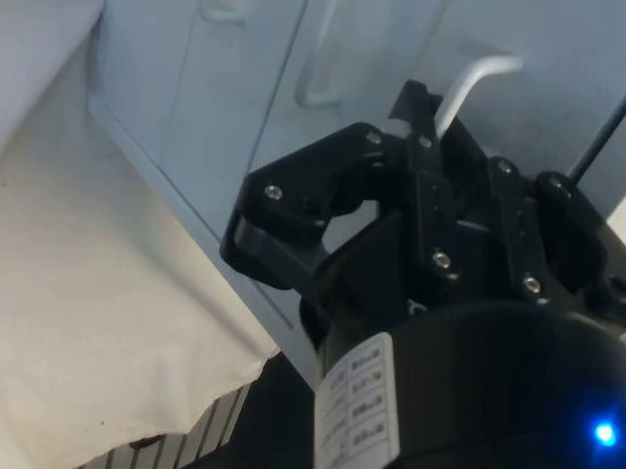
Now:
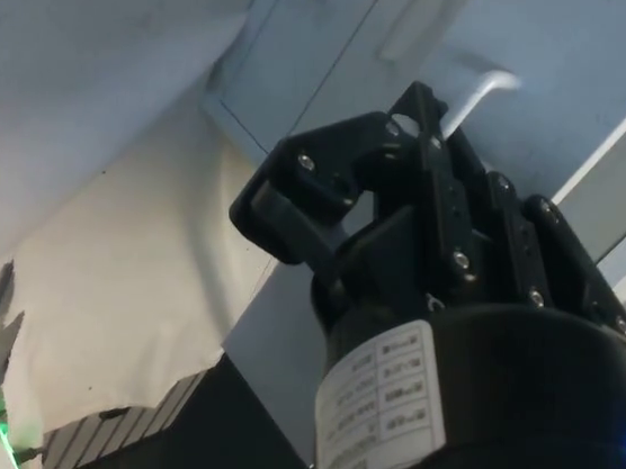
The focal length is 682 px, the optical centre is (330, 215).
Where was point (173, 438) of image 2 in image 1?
[233, 454]
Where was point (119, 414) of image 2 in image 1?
[155, 441]
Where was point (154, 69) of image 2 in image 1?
out of view
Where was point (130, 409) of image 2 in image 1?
[166, 435]
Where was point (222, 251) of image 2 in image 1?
[203, 265]
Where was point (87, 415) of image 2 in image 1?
[112, 448]
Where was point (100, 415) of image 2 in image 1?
[131, 445]
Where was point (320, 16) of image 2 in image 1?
out of view
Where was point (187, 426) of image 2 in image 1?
[245, 441]
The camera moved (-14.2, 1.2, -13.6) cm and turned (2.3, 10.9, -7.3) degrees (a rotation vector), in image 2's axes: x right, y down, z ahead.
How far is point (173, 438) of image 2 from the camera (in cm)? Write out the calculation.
In image 1: (233, 454)
Lens distortion: small
Corrected for the turn = (233, 454) rotated by (-2.3, -10.9, 7.3) degrees = (59, 475)
Disparity in x = 59 − 173 = -114 px
Pixels from centre = 59 − 330 = -271 px
Depth = (focal length × move right − pixels from centre × move ahead) / disparity = (682 × (-14.2) − (-271) × (-13.6)) / (-114) = (-9684.4 − 3685.6) / (-114) = -13370 / (-114) = 117.3 cm
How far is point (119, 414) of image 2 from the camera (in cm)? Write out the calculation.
In image 1: (155, 441)
Lens distortion: small
Corrected for the turn = (155, 441) rotated by (-2.3, -10.9, 7.3) degrees = (-28, 455)
Disparity in x = -28 − 119 = -147 px
Pixels from centre = -28 − 330 = -358 px
Depth = (focal length × move right − pixels from centre × move ahead) / disparity = (682 × (-14.2) − (-358) × (-13.6)) / (-147) = (-9684.4 − 4868.8) / (-147) = -14553.2 / (-147) = 99.0 cm
